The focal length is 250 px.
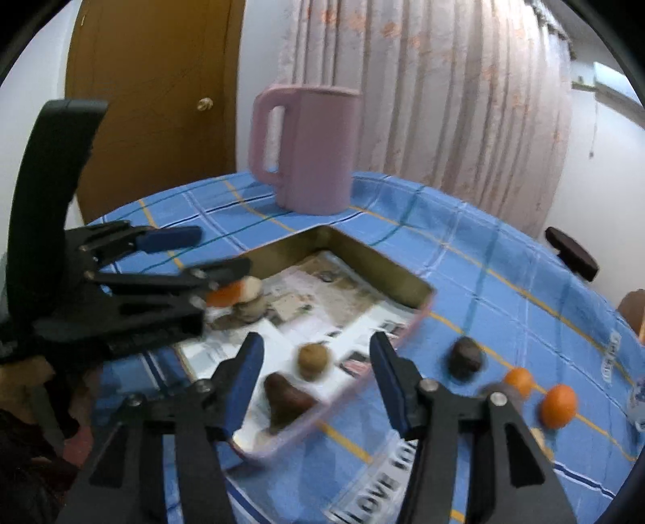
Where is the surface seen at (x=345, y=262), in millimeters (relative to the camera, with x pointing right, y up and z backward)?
(34, 15, -278)

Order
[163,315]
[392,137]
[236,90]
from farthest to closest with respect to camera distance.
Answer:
[392,137] → [236,90] → [163,315]

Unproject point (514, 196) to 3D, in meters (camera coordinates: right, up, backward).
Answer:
(1.526, 0.613, -1.355)

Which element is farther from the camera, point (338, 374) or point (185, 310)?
point (338, 374)

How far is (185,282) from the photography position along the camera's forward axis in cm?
10.9

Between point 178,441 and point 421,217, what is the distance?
1.386 feet

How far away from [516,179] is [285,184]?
1857 millimetres

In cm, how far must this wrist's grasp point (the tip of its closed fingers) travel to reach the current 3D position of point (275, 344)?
7.7

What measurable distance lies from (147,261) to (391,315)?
292mm

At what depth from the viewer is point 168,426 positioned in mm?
61

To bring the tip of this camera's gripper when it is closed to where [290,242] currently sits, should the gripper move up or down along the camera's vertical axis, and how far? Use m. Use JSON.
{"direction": "up", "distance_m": 0.071}

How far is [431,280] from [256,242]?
23.0 centimetres

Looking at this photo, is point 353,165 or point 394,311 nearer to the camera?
point 394,311

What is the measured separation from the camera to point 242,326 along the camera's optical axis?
0.677ft

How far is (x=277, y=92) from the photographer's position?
0.274m

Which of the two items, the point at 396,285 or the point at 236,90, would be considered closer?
the point at 396,285

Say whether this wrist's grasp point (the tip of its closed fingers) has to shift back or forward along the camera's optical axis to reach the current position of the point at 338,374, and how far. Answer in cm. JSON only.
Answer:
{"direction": "forward", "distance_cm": 4.8}

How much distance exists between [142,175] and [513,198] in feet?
7.611

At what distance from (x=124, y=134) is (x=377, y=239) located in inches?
39.30

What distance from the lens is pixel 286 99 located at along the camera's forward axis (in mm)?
289

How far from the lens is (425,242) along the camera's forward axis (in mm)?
351

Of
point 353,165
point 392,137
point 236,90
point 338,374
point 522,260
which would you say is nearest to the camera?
point 338,374

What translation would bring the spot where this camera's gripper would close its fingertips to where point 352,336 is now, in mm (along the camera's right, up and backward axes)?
(32, -16, -79)

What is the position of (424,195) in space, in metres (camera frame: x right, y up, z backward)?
(0.194, 0.143, -0.389)

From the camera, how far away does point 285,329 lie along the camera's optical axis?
0.210 m

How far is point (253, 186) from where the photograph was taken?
43.6cm

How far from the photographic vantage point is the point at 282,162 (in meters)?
0.370
